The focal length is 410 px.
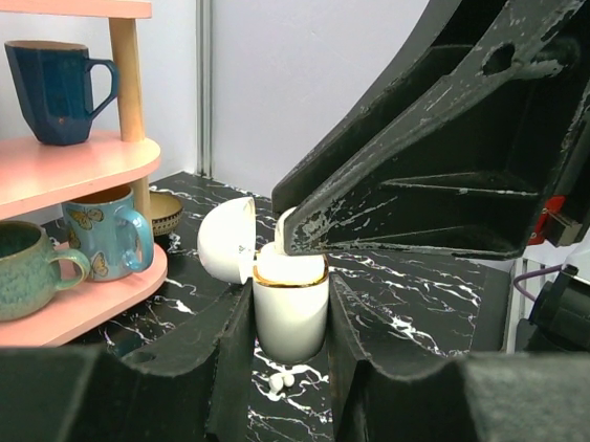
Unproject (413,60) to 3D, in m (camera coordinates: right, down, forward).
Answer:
(0.039, -0.052, 0.134)

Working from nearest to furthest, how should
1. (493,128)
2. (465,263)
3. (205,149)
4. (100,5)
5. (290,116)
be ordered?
(493,128) → (100,5) → (465,263) → (290,116) → (205,149)

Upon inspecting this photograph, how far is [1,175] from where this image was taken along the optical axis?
408 mm

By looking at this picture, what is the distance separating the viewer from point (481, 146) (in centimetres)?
12.7

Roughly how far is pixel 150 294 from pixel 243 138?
512mm

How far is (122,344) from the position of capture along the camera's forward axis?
0.480 m

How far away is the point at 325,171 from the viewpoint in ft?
0.479

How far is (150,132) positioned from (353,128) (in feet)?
2.669

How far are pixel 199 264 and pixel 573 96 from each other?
1.939 ft

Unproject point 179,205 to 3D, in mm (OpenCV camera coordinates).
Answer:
(-196, -26, 697)

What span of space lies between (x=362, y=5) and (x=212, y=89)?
38.7 centimetres

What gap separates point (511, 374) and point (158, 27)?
912 millimetres

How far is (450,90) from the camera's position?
0.114m

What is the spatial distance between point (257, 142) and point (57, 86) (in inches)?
20.34

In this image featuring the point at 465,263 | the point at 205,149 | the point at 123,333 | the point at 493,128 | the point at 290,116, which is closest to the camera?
the point at 493,128

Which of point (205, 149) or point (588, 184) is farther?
point (205, 149)

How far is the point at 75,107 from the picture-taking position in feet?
1.588

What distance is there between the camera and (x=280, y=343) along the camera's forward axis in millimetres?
113

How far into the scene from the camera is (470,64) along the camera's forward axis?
0.368 ft

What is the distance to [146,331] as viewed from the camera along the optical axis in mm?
501

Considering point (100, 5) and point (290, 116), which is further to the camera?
point (290, 116)

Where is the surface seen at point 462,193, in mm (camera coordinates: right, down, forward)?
(53, -9, 130)

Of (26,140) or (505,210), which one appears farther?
(26,140)
